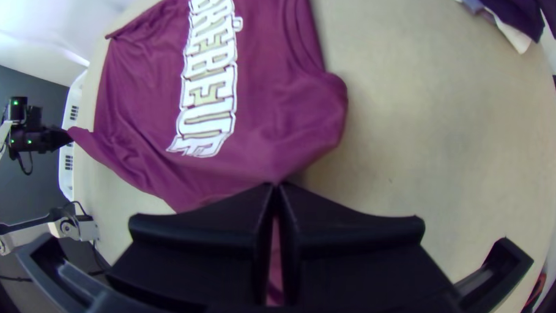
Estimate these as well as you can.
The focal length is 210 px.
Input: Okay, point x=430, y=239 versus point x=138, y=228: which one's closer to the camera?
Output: point x=138, y=228
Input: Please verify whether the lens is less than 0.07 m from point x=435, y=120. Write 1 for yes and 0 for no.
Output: 0
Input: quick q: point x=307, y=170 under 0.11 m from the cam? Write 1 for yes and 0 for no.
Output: 0
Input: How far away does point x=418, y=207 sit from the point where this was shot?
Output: 0.151 m
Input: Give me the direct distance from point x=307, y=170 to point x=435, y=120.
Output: 0.126 m
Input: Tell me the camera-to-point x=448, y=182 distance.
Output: 0.140 m
